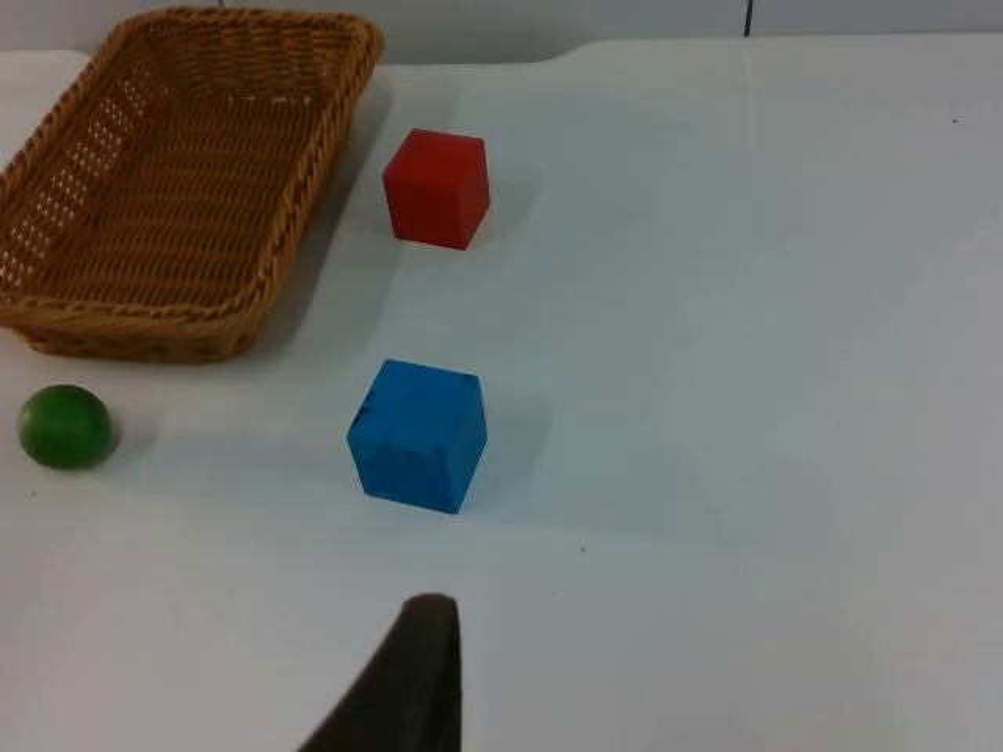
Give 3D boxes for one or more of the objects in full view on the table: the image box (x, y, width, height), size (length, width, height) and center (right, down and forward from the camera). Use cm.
- blue cube: [348, 360, 139, 154]; [5.1, 5.0, 5.1]; [-3.7, 3.2, 45.6] cm
- green ball: [19, 385, 95, 85]; [3.9, 3.0, 4.0]; [-21.5, 3.1, 48.3] cm

